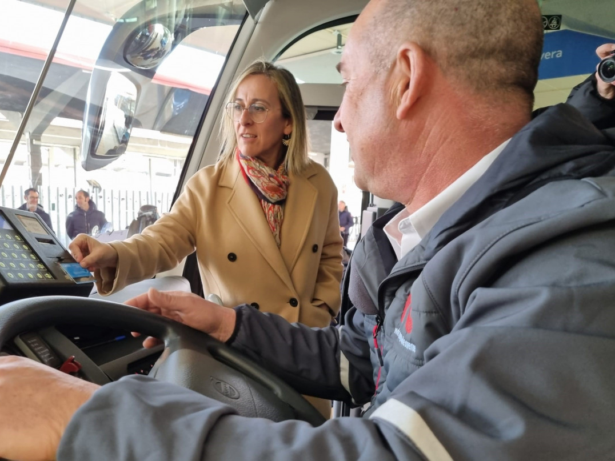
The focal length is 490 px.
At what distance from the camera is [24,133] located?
7.43ft

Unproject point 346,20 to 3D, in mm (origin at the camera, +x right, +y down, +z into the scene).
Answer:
(317, -1706, 3957)

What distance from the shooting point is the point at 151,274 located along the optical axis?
1.75 m

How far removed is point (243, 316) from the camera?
115 cm

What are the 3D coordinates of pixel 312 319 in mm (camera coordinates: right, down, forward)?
(22, 368, 2015)

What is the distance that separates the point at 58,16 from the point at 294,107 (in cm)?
122

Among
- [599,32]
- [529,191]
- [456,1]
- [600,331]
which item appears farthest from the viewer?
[599,32]

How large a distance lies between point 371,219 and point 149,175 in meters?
1.71

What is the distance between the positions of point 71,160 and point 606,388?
2933mm

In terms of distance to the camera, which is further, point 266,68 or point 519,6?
point 266,68

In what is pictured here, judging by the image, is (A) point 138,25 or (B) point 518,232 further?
(A) point 138,25

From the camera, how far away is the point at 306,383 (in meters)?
1.15

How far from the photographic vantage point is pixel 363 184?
1103 mm

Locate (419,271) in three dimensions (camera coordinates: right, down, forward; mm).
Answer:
(183, 66, 799)

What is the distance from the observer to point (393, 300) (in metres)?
0.88

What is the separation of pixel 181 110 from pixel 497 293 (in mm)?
3305

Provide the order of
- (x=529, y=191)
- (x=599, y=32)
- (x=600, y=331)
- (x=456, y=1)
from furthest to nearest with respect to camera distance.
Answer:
(x=599, y=32)
(x=456, y=1)
(x=529, y=191)
(x=600, y=331)

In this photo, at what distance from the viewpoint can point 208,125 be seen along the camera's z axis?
3.43 m

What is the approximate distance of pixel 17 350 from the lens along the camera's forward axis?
0.76 meters

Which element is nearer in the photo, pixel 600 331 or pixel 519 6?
pixel 600 331

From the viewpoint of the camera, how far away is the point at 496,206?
0.73 metres

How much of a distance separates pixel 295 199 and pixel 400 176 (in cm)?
108

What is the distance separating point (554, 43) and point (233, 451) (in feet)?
15.8
